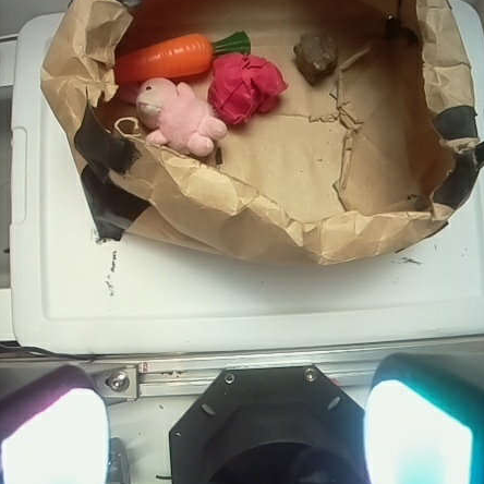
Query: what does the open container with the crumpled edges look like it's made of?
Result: it looks like it's made of brown paper.
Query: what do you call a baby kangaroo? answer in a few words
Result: a joey
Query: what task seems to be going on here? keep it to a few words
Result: maybe picking items from a bag
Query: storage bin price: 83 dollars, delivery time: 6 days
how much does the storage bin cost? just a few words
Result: 83 dollars
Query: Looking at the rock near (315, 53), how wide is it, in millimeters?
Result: 35 mm
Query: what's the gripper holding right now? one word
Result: nothing
